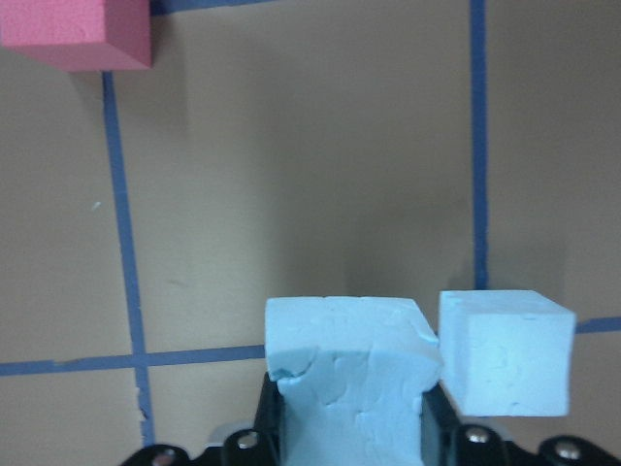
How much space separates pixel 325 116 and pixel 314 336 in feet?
0.55

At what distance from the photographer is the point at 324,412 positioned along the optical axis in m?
0.14

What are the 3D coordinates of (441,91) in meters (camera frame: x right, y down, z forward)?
(0.074, -0.085, 0.276)

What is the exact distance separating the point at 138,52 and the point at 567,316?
0.28m

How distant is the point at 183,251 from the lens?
0.30 m

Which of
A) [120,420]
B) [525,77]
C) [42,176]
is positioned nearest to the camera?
[525,77]

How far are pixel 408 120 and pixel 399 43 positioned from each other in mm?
46

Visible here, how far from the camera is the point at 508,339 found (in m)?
0.24

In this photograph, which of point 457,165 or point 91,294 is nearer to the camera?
point 457,165

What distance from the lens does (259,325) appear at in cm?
31.0

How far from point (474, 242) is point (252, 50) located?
0.18m

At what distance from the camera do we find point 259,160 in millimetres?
290

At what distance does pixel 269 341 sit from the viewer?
15.1 cm

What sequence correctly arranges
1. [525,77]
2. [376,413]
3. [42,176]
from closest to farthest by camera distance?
[376,413]
[525,77]
[42,176]

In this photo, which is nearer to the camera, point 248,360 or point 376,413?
point 376,413

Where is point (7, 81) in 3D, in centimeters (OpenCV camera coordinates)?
(-20.0, -9.7, 29.0)

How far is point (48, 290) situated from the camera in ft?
1.03

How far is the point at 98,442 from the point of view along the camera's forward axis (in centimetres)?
33.1

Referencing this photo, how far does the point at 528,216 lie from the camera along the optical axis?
287mm

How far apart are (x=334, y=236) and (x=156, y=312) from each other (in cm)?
13.3

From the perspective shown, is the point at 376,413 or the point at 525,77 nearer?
the point at 376,413

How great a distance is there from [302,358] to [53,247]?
0.791 feet

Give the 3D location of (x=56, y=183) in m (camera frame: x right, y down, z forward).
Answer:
(-0.173, -0.032, 0.300)
